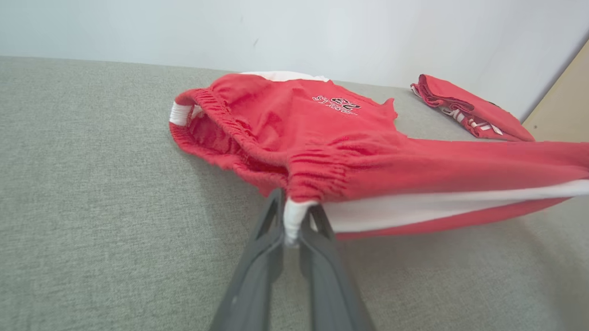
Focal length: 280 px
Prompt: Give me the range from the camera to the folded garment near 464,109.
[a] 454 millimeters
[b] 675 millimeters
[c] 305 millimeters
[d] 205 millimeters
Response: [a]

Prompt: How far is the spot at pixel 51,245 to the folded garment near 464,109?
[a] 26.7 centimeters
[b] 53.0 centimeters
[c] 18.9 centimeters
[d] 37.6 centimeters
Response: [b]

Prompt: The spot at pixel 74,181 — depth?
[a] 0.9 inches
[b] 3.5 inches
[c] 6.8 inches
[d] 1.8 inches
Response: [c]

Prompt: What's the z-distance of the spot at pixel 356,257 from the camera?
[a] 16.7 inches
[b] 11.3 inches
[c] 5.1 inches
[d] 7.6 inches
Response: [d]

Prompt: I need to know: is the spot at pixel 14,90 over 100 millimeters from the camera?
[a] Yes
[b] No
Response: [a]

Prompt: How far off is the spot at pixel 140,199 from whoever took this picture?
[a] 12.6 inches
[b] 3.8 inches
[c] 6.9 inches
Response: [c]

